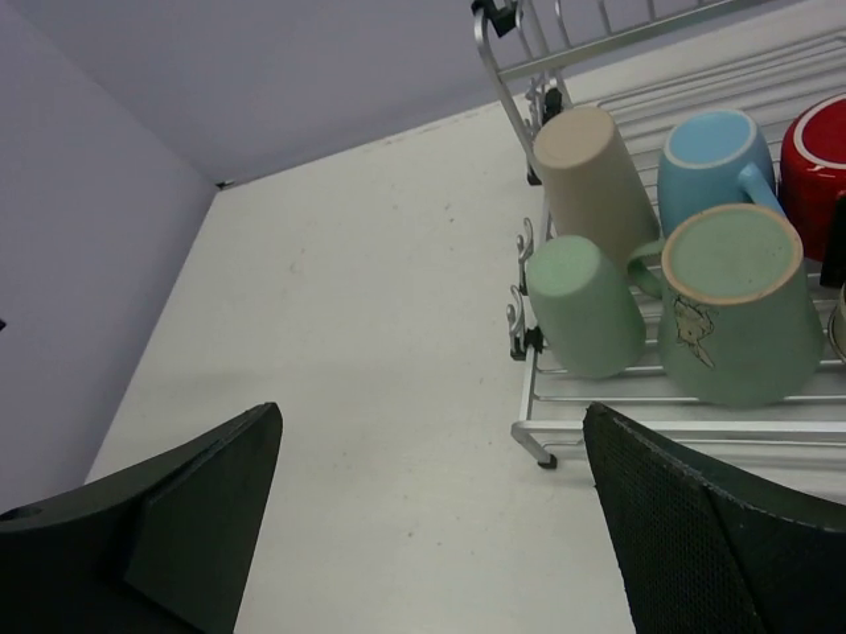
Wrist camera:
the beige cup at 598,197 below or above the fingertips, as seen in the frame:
above
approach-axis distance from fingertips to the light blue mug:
22 cm
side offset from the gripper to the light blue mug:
19 cm right
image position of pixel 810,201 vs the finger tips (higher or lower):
higher
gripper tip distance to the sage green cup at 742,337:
24 cm
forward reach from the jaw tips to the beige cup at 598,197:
24 cm
